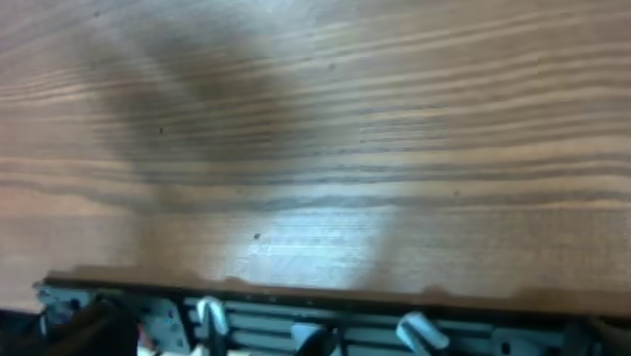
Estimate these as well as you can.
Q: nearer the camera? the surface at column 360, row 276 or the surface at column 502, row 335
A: The surface at column 502, row 335
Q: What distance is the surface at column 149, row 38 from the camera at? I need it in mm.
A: 392 millimetres
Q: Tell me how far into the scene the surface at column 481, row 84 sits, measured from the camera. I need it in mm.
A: 282 millimetres
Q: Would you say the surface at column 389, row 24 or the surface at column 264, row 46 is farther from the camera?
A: The surface at column 264, row 46
